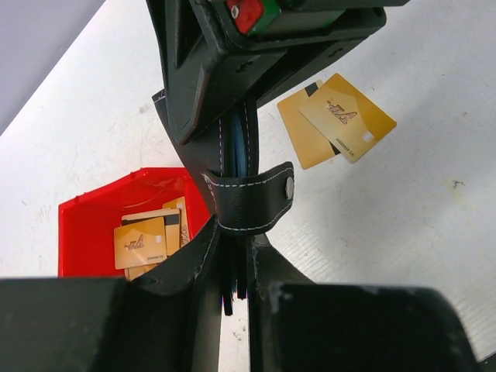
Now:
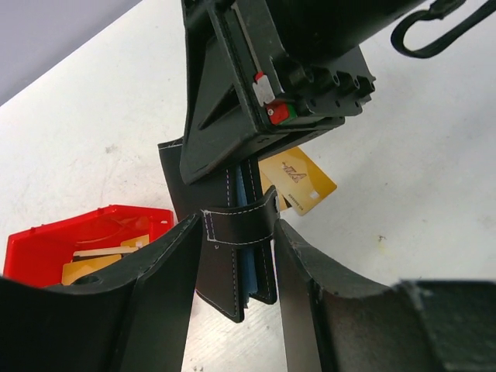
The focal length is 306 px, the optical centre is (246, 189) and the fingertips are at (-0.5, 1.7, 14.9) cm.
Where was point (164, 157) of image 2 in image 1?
[160, 112]
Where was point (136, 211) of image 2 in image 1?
[169, 172]
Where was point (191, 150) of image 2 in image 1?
[175, 99]
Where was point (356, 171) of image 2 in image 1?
[423, 101]
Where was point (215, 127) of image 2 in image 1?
[190, 61]
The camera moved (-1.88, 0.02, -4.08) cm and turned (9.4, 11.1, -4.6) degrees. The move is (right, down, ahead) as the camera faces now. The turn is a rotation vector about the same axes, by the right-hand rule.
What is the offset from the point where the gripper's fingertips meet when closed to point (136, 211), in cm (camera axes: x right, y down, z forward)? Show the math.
Match in image 1: (169, 172)
Lens distortion: small
With the camera's turn undone = (169, 172) rotated by (-9.4, -11.1, 4.6) degrees = (101, 214)
Shift in x = 101 - 136 = -35 px
Pixels from centre = 101 - 246 = -145 px
Depth = (focal length * move right - pixels from centre * move ahead) / shift = (306 * (-1.88) - (-145) * (-4.08)) / (-35) = (-575.28 - 591.6) / (-35) = -1166.88 / (-35) = 33.3 cm
Right of the camera = (x - centre x) * depth / focal length = (136 - 246) * 33.3 / 306 = -12.0 cm
Down from the camera = (y - centre y) * depth / focal length = (211 - 189) * 33.3 / 306 = 2.4 cm
Offset = (right, down, depth) - fingertips = (-12.0, 2.4, 33.3) - (-0.5, 1.7, 14.9) = (-11.5, 0.7, 18.4) cm
Between the fingers? no
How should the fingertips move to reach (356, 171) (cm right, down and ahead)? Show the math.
Match in image 1: (423, 101)
Lens distortion: small
With the camera's turn undone = (423, 101) rotated by (-9.4, -11.1, 4.6) degrees = (351, 169)
Shift in x = 351 - 356 = -5 px, too small to triangulate
Depth by eye ≈ 34.6 cm
Right of the camera ≈ 12.6 cm
Down from the camera ≈ -2.0 cm
Offset = (right, down, depth) - fingertips = (12.6, -2.0, 34.6) - (-0.5, 1.7, 14.9) = (13.1, -3.7, 19.7) cm
Between the fingers? no
